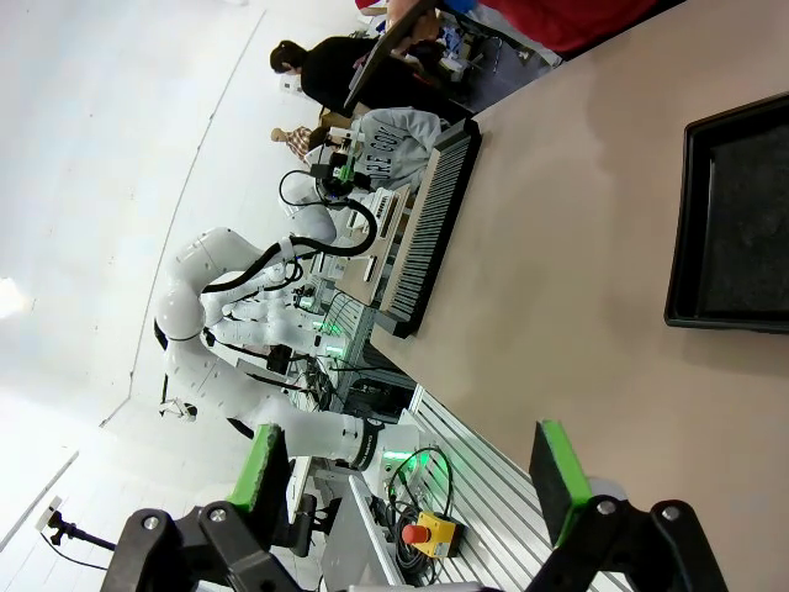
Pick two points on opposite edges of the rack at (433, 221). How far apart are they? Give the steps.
Physical span ≈ 48.0 cm
Edges: (392, 335), (466, 119)
Span in pixels = √((466 − 392)² + (335 − 119)²) = 228 px
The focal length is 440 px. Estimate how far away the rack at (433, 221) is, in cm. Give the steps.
Depth = focal length × physical span ÷ span in pixels = 440 × 48.0 ÷ 228 = 92.6 cm
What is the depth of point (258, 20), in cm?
446.5
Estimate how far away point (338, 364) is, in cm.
211.9
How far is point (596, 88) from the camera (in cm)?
52.5
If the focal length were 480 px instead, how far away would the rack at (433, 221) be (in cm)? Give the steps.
Depth = focal length × physical span ÷ span in pixels = 480 × 48.0 ÷ 228 = 101.1 cm
